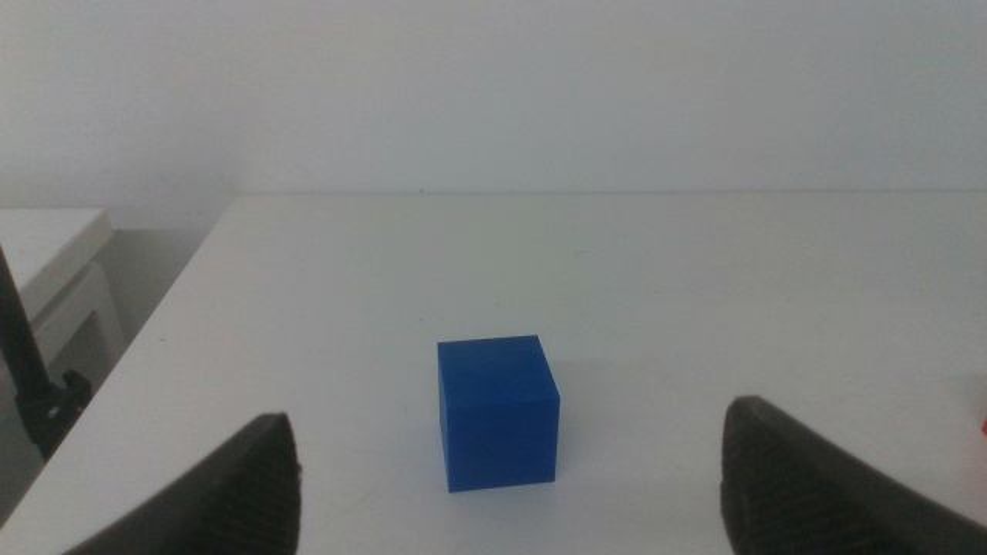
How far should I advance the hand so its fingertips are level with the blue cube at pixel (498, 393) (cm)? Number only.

17.2

